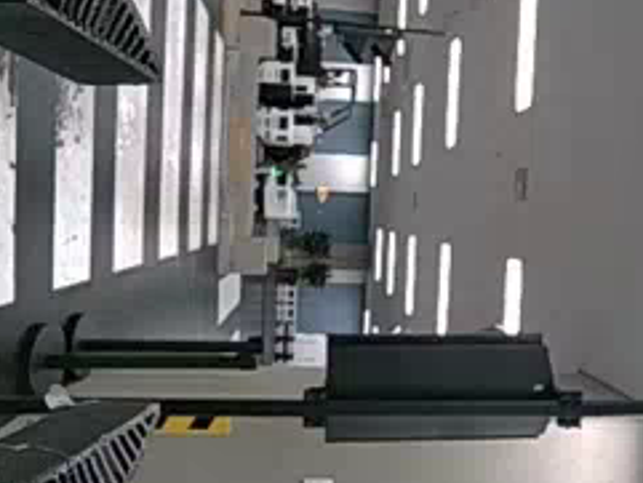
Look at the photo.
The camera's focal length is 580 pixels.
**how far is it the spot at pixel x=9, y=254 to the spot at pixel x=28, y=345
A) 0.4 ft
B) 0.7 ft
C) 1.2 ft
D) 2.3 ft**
C)

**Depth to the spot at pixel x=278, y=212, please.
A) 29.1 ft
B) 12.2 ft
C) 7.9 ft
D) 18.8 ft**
A)

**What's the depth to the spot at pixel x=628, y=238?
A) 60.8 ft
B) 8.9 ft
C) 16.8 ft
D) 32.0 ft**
B)

